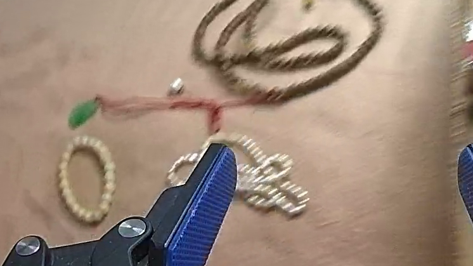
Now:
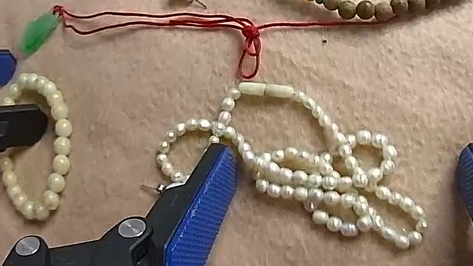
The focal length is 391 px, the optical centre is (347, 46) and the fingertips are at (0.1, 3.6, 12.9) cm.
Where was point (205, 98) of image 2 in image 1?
[193, 144]
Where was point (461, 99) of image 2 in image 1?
[329, 134]
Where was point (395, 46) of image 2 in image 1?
[292, 110]
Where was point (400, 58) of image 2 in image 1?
[295, 116]
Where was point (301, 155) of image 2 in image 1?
[242, 168]
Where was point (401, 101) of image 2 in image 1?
[295, 138]
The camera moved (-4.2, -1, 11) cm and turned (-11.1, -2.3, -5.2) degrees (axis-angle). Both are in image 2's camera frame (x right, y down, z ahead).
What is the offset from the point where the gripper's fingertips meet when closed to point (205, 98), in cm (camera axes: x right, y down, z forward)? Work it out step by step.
In image 1: (193, 144)
Lens distortion: too large to triangulate
Depth by eye ≈ 12.7 cm
Right of the camera ≈ -4.9 cm
Down from the camera ≈ 1.8 cm
Offset = (right, down, depth) - fingertips = (-4.9, 1.8, 12.7) - (0.1, 3.6, 12.9) = (-5.0, -1.8, -0.2) cm
Between the fingers? no
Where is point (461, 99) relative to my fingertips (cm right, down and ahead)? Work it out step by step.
In image 1: (329, 134)
Lens distortion: small
Corrected for the turn = (329, 134) rotated by (11.1, 2.3, 5.2) degrees = (341, 56)
Shift in x = 341 - 461 = -120 px
Pixels from centre = 341 - 347 = -6 px
Depth = (focal length * move right - pixels from centre * move ahead) / shift = (391 * (-4.2) - (-6) * 11) / (-120) = (-1642.2 - (-66)) / (-120) = -1576.2 / (-120) = 13.1 cm
Right of the camera ≈ 4.0 cm
Down from the camera ≈ 1.8 cm
Offset = (right, down, depth) - fingertips = (4.0, 1.8, 13.1) - (0.1, 3.6, 12.9) = (3.9, -1.8, 0.2) cm
Between the fingers? maybe
